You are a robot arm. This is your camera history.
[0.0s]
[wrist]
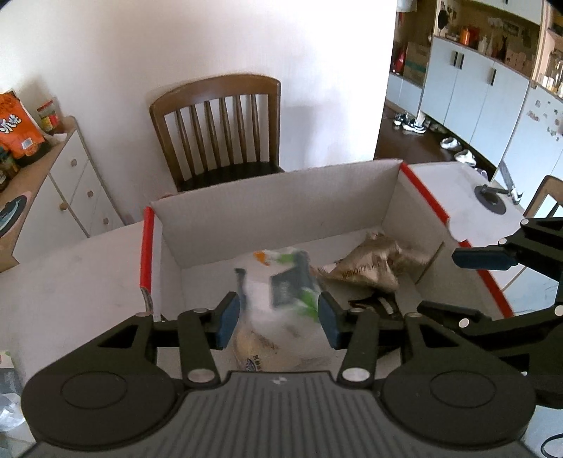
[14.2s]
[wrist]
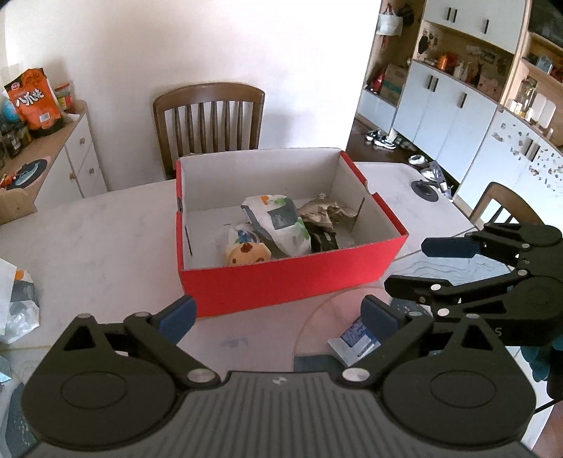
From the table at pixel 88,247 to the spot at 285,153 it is 36.9 centimeters.
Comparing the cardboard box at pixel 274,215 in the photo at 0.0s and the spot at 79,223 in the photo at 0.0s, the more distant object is the spot at 79,223 in the photo at 0.0s.
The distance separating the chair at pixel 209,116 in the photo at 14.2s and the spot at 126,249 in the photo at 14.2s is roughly 83.2 centimeters.
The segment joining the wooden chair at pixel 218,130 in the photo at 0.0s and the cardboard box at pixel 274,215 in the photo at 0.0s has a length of 76.3 centimeters.
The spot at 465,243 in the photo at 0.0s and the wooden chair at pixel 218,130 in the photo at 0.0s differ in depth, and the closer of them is the spot at 465,243 in the photo at 0.0s.
